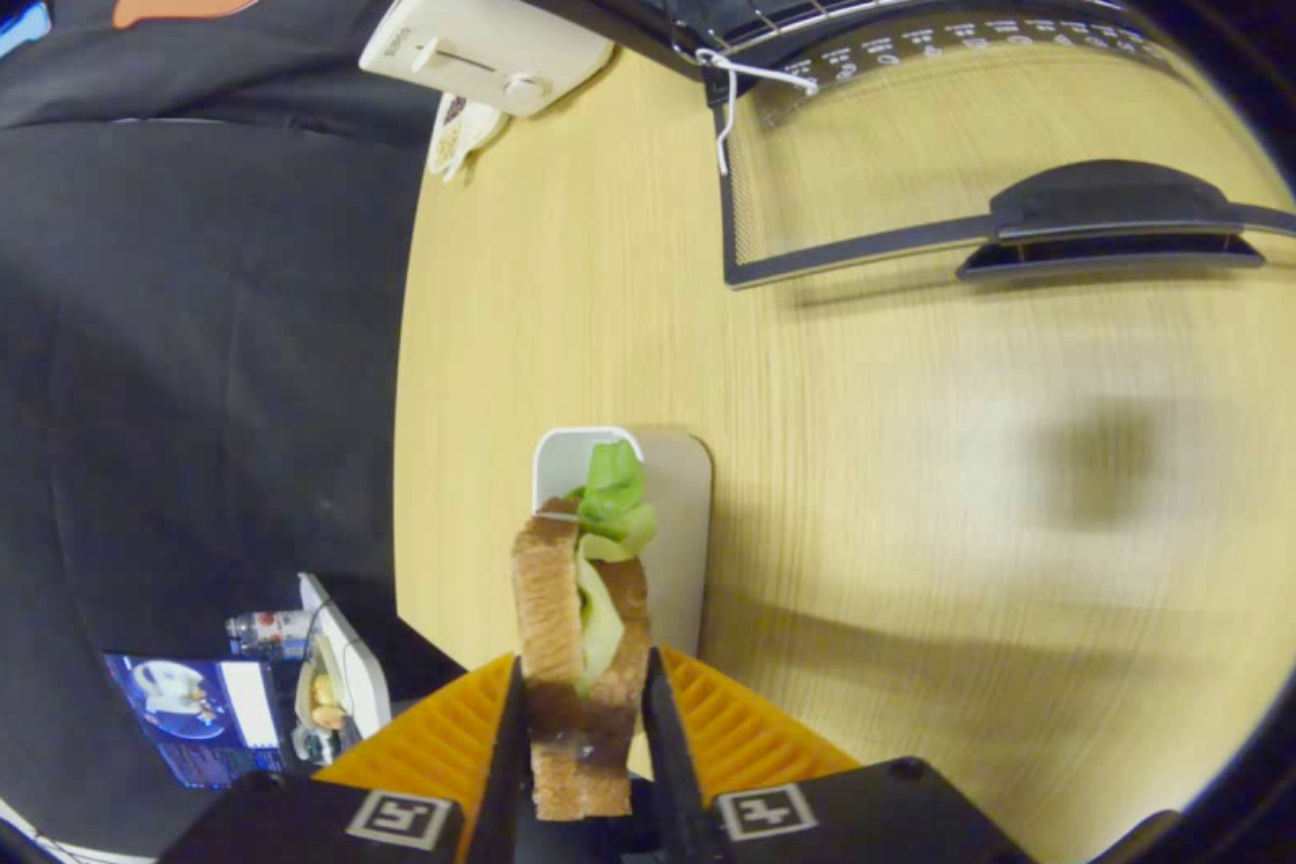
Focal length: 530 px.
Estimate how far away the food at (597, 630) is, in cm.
12.8
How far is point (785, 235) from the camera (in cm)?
18.6
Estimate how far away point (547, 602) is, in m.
0.122
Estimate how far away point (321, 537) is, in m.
0.906
